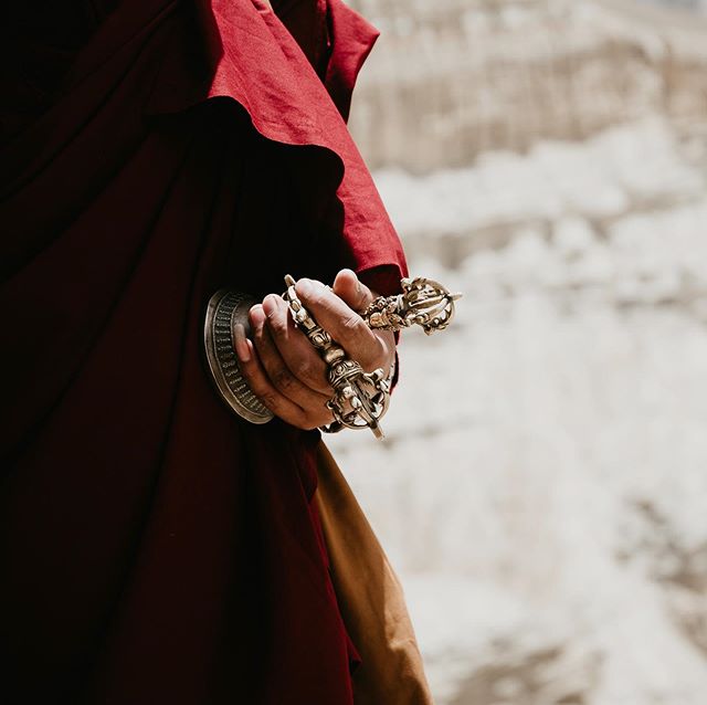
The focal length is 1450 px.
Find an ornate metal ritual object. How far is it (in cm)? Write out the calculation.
Location: (341, 368)
Endpoints: (209, 366), (450, 322)
Apparent size = √((450 - 209)² + (366 - 322)²) = 245 px
True size ≈ 17.0 cm
Distance from the camera = focal length × true size / apparent size = 1450 × 17.0 / 245 = 100.6 cm
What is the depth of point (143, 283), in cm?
102.7
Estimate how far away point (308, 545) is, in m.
1.06
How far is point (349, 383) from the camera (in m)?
0.98
